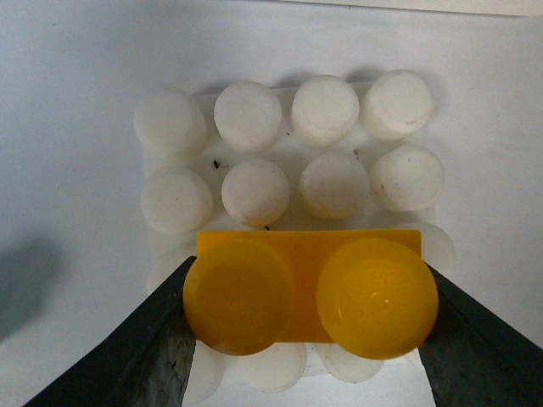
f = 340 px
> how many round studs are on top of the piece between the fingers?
there are two round studs on it.
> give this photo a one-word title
studs
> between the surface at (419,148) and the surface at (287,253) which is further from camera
surface at (419,148)
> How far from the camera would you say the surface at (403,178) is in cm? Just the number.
13.8
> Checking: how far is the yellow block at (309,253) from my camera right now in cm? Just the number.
9.0
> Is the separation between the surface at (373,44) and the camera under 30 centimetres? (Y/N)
Y
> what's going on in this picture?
a black gripper is holding an orange piece with two round studs over a white studded plate on a pale surface.
